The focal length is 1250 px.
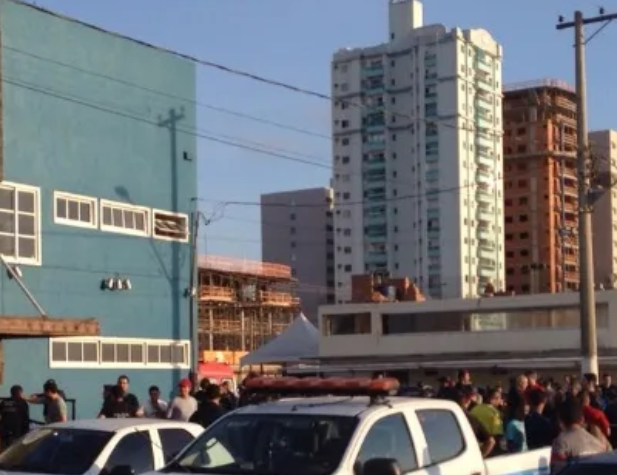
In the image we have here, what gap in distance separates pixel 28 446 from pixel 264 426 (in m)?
3.73

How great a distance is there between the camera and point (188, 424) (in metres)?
13.3

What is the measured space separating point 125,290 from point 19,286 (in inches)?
136

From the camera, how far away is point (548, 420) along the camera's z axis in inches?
629

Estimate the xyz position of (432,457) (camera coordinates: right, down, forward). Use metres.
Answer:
(1.04, 1.84, 10.40)

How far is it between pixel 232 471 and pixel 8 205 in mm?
18542

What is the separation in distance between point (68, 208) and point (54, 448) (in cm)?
1659

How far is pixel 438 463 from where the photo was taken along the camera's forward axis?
10.4m

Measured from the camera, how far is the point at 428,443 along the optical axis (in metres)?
10.4

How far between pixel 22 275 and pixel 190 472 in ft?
59.9

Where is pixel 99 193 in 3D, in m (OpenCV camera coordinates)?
(-4.91, -1.02, 29.38)

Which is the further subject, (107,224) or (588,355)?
(107,224)

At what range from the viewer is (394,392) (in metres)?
12.9

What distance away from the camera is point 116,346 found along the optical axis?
29519mm

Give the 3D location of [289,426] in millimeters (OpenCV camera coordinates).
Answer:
(-154, 1514, 9940)

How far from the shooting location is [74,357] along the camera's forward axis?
2827 cm

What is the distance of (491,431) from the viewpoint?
47.0ft

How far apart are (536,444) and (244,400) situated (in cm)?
372

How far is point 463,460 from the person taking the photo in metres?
10.7
